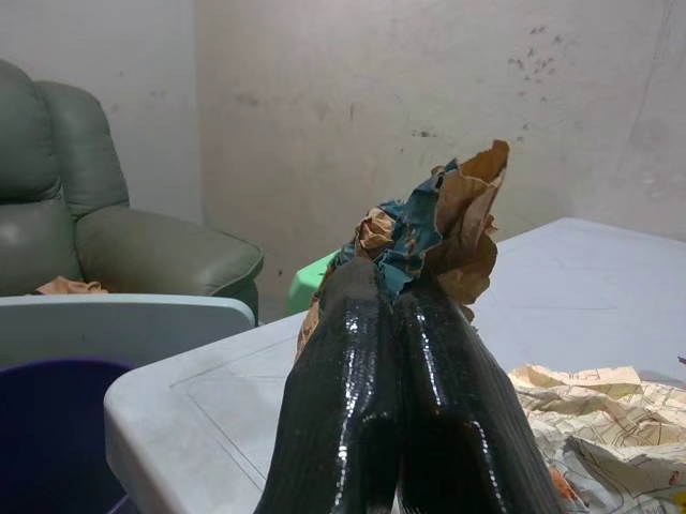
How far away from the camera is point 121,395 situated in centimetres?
23.8

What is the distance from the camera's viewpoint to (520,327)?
0.36 meters

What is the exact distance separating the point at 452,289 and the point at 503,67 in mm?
840

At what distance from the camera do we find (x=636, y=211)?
29.66 inches

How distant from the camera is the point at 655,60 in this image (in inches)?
27.14

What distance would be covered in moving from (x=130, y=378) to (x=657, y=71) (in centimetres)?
84.3

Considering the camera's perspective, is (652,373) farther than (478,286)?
Yes

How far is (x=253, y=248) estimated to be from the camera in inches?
36.51

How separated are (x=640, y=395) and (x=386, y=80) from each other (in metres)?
0.88

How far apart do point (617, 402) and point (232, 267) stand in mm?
765

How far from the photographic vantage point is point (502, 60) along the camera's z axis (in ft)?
2.67

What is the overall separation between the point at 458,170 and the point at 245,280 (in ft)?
2.76

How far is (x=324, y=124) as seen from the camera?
110.6 centimetres

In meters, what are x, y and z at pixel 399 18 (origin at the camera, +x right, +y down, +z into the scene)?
(0.119, -0.494, 0.914)

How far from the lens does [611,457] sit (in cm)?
17.9

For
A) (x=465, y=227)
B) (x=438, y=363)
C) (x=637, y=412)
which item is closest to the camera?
(x=438, y=363)

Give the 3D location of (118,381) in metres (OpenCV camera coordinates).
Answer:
(-0.128, 0.074, 0.249)

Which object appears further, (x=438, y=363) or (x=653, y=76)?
(x=653, y=76)

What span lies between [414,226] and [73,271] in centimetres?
114.5

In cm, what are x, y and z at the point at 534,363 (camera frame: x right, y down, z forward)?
(13.4, 7.8, 30.3)

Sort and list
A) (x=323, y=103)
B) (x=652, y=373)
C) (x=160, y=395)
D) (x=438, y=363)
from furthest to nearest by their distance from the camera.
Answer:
(x=323, y=103)
(x=652, y=373)
(x=160, y=395)
(x=438, y=363)

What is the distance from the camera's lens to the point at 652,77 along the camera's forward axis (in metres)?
0.70

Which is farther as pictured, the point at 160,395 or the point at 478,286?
the point at 160,395
